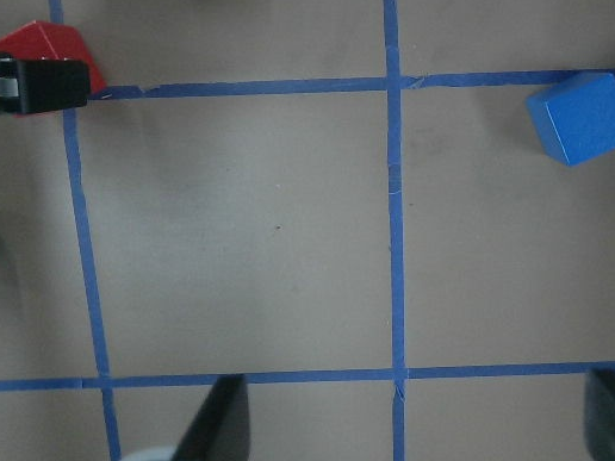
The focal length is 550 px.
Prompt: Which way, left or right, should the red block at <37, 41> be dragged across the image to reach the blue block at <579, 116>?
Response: right

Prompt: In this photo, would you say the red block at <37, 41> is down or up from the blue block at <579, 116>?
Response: up

